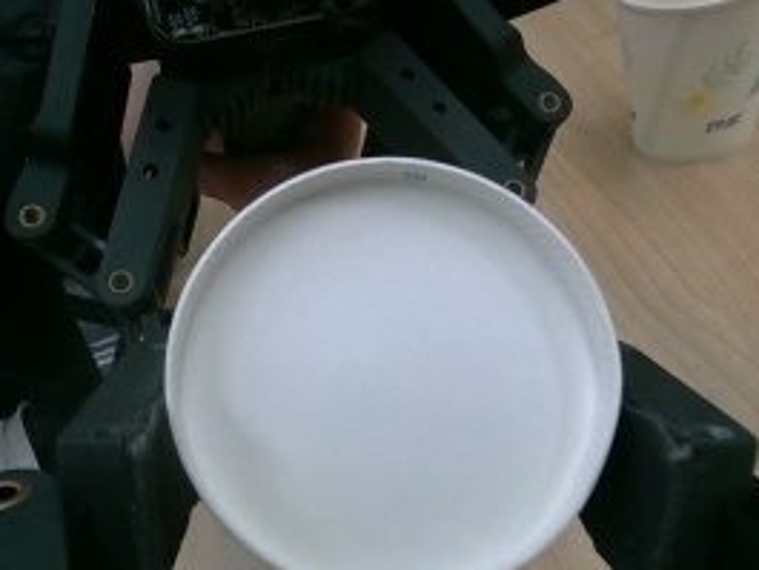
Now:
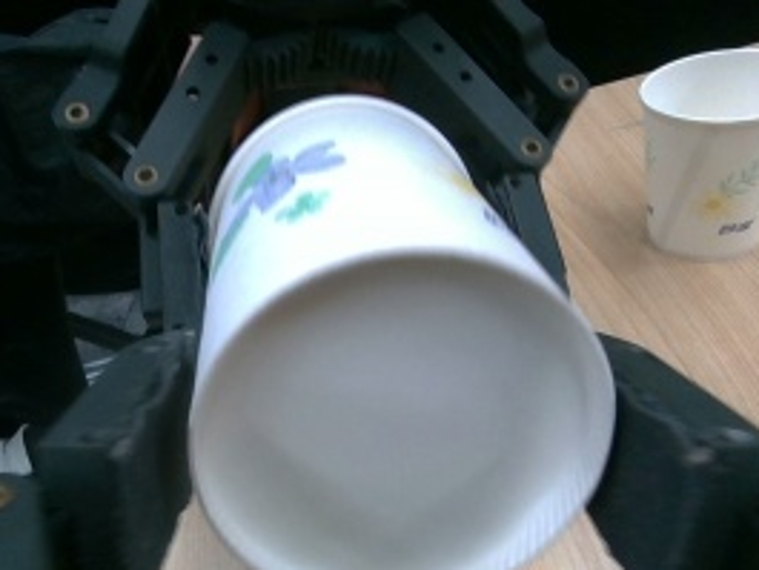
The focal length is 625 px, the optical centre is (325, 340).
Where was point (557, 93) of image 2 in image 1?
moved
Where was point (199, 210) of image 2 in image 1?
moved
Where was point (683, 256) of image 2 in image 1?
[670, 160]
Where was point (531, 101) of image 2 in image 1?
moved
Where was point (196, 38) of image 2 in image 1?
moved
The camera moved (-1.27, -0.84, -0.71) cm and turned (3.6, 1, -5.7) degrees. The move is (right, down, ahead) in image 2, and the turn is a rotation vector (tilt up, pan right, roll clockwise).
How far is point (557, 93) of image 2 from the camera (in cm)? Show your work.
In image 1: it moved, so can't triangulate
Estimated depth ≈ 14.9 cm
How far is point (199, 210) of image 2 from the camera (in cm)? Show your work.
In image 1: it moved, so can't triangulate
Estimated depth ≈ 13.6 cm
